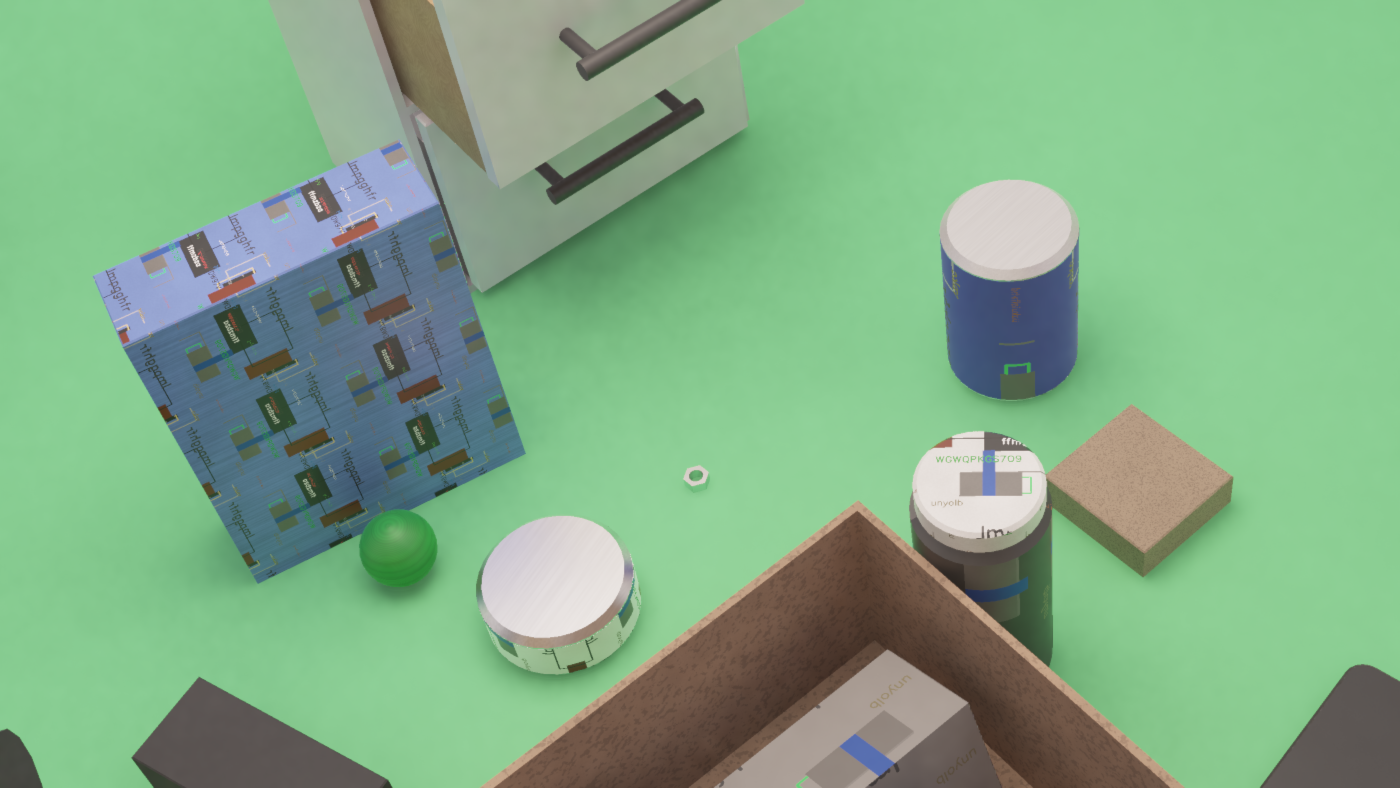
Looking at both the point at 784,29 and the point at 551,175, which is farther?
the point at 784,29

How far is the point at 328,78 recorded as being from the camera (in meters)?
1.192

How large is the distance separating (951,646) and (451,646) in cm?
28.4

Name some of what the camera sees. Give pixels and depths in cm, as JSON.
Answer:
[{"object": "box", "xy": [317, 358], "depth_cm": 100.8}]

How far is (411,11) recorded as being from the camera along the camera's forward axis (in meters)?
1.006

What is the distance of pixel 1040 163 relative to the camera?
122.4 cm

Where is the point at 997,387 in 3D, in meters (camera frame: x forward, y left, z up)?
(1.098, -0.167, 0.004)

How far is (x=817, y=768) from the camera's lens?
35.29 inches

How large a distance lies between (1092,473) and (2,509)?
0.637 meters

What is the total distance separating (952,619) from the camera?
2.994ft

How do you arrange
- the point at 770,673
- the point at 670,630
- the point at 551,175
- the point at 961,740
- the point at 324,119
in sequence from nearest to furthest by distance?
the point at 961,740, the point at 770,673, the point at 670,630, the point at 551,175, the point at 324,119

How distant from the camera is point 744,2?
107.6cm

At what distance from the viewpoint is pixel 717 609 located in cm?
90.7

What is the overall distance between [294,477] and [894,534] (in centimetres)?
34.1

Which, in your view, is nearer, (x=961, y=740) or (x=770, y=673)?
(x=961, y=740)

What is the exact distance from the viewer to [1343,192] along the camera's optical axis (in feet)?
3.851

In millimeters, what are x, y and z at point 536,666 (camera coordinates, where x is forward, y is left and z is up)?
(1030, 86, -143)

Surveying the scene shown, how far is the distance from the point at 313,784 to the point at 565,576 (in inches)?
6.67
